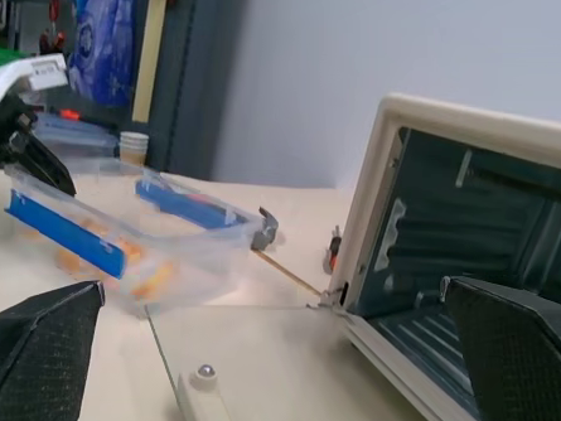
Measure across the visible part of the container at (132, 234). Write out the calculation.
Actual span ≈ 19.9 cm
Endpoints: (12, 182), (236, 279)
Span in the image = sqrt((236 - 12)^2 + (279 - 182)^2) = 244 px
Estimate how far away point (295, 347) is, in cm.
36.5
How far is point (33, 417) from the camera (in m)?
0.069
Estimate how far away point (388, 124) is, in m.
0.320
